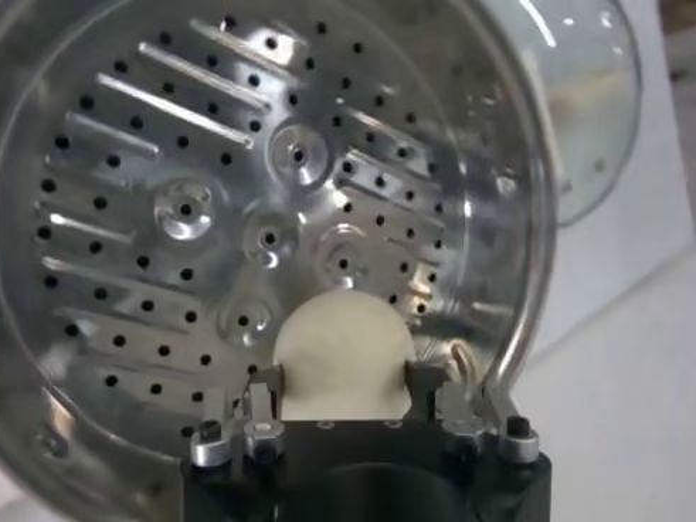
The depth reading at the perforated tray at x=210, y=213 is 26.0cm.
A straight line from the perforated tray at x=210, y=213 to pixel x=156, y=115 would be 5.8cm long.
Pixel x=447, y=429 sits 15.1cm from the camera.
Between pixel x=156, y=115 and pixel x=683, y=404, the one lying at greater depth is pixel x=683, y=404.
